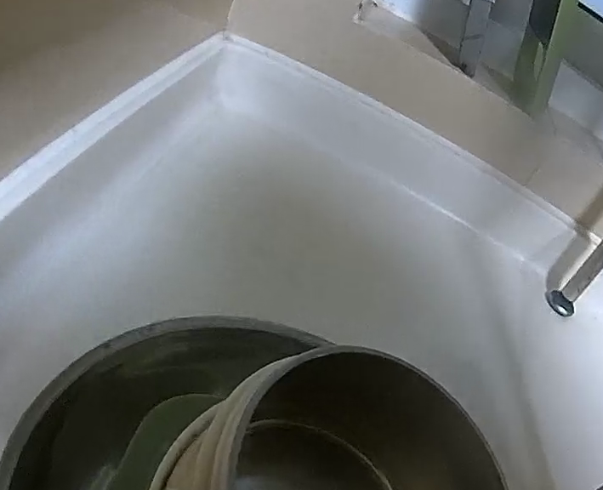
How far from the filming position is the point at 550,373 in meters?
0.46

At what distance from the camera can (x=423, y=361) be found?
40.8 cm

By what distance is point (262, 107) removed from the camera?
1.821 feet

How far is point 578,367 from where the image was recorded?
48.7 cm

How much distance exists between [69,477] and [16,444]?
0.081 ft

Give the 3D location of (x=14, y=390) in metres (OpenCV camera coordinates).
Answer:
(-0.135, 0.066, 0.273)

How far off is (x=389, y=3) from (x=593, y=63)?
21.9 centimetres

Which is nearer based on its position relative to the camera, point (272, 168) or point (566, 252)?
point (272, 168)

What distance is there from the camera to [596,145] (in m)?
0.56

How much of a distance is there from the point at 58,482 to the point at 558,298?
1.511 feet

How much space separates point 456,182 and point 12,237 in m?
0.38

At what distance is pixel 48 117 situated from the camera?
30.4 centimetres

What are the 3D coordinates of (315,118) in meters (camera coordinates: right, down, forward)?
(0.013, -0.111, 0.552)

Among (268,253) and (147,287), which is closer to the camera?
(147,287)

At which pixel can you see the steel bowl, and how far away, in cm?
(373, 443), 20.3 cm

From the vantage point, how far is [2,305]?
0.30 meters

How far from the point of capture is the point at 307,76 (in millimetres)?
540

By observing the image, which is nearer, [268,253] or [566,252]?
[268,253]
